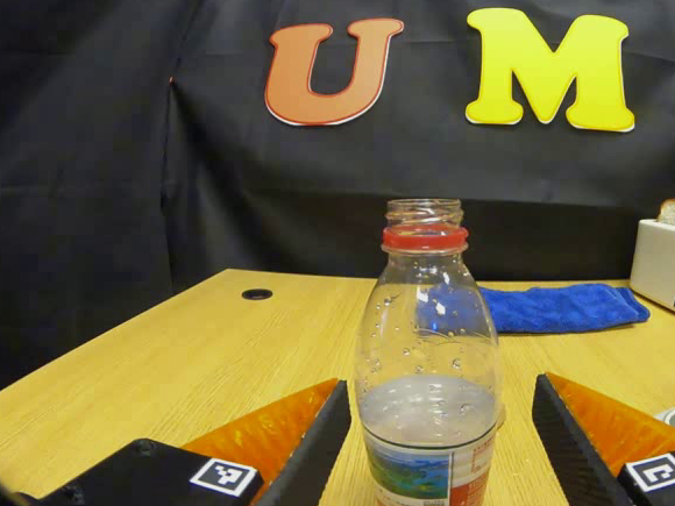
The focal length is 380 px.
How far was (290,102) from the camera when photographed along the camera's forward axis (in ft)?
2.171

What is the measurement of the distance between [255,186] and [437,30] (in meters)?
0.490

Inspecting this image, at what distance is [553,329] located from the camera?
1.317 ft

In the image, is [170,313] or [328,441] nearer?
[328,441]

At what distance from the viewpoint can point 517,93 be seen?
0.537m

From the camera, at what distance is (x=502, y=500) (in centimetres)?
16.3

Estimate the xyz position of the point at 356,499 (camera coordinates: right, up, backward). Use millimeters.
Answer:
(-3, -177, -186)

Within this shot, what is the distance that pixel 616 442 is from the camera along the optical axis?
7.4 cm

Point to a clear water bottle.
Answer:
(427, 389)

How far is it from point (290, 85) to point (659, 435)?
763 millimetres

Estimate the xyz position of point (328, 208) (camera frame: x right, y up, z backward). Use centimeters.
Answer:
(-1.7, 9.0, -66.9)

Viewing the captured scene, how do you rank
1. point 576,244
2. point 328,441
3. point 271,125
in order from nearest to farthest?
point 328,441 → point 576,244 → point 271,125

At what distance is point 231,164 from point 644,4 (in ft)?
3.220

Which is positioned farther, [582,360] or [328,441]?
[582,360]

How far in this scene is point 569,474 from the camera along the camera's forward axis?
8.0 cm

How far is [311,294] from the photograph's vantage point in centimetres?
58.6

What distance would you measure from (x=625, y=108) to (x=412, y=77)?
415 millimetres

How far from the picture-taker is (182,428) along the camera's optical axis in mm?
247
